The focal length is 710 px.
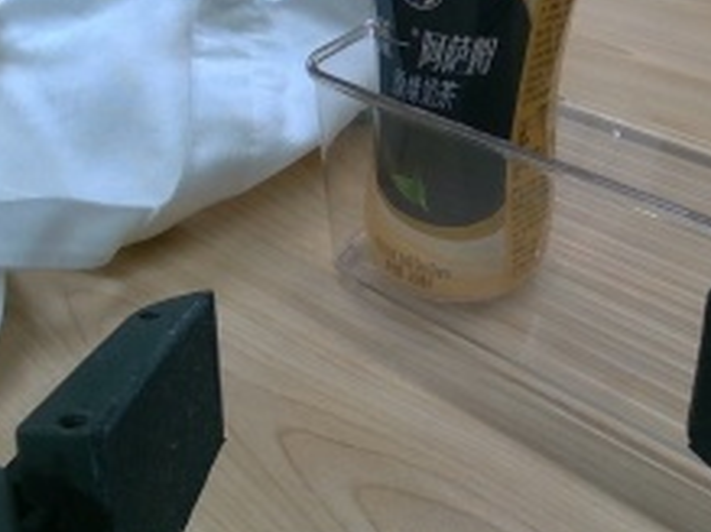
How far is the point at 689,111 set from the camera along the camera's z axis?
316 millimetres

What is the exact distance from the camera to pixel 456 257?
0.667 ft

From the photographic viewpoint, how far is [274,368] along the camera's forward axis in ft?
0.71

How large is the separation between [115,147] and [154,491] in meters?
0.23

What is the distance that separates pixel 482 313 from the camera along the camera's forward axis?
220 mm

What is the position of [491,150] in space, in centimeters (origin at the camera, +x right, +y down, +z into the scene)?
(3.3, -2.8, 17.0)

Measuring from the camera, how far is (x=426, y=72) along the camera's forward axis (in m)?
0.17

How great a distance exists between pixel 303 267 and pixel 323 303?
0.02m

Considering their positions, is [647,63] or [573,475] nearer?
[573,475]

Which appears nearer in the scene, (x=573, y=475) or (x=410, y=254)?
(x=573, y=475)

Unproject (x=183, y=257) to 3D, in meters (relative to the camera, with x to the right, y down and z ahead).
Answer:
(-0.062, -0.003, 0.259)

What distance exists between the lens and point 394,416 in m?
0.20

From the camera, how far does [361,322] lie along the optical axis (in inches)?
9.05

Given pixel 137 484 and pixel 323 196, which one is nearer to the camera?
pixel 137 484

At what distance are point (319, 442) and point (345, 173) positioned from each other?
80 millimetres

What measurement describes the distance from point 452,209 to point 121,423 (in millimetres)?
134

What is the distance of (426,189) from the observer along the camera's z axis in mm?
193

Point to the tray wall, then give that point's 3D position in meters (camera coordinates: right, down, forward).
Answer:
(686, 176), at (0.135, -0.036, 0.280)
